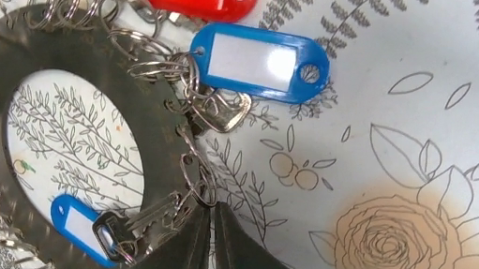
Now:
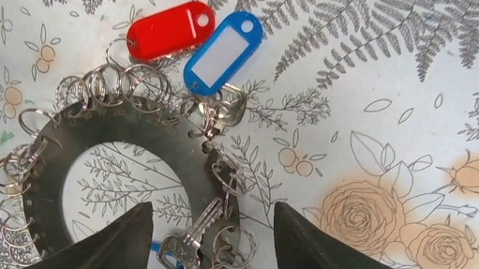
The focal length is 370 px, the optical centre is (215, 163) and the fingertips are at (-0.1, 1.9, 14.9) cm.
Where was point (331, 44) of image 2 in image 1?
out of view
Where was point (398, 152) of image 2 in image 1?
[447, 152]
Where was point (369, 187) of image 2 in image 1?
[403, 205]
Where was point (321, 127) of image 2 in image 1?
[326, 120]
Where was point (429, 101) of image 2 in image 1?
out of view
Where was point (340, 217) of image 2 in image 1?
[363, 245]
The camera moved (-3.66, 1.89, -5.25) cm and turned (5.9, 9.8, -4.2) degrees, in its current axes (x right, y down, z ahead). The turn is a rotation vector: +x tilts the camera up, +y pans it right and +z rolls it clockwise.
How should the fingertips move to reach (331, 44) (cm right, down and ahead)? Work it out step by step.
Match in image 1: out of view, so can't triangulate
Depth by eye: about 17.6 cm
Right of the camera = (x - centre x) * depth / focal length = (331 - 215) * 17.6 / 370 = 5.5 cm
Down from the camera = (y - centre y) * depth / focal length = (44 - 163) * 17.6 / 370 = -5.7 cm
Offset = (right, down, depth) - fingertips = (5.5, -5.7, 17.6) - (-0.1, 1.9, 14.9) = (5.6, -7.6, 2.7) cm
Between the fingers? no
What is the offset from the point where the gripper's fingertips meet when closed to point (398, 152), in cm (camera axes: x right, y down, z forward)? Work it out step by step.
Match in image 1: (447, 152)
Lens distortion: small
Without the rotation = (447, 152) rotated by (-5.9, -9.8, 4.2) degrees = (366, 203)
Disparity in y = 203 - 152 = 51 px
Pixels from centre = 203 - 163 = 40 px
Depth = (focal length * move down - pixels from centre * move ahead) / disparity = (370 * 1.89 - 40 * (-5.25)) / 51 = (699.3 - (-210)) / 51 = 909.3 / 51 = 17.8 cm
Right of the camera = (x - centre x) * depth / focal length = (398 - 215) * 17.8 / 370 = 8.8 cm
Down from the camera = (y - centre y) * depth / focal length = (152 - 163) * 17.8 / 370 = -0.5 cm
Offset = (right, down, depth) - fingertips = (8.8, -0.5, 17.8) - (-0.1, 1.9, 14.9) = (8.9, -2.4, 2.9) cm
Between the fingers? no
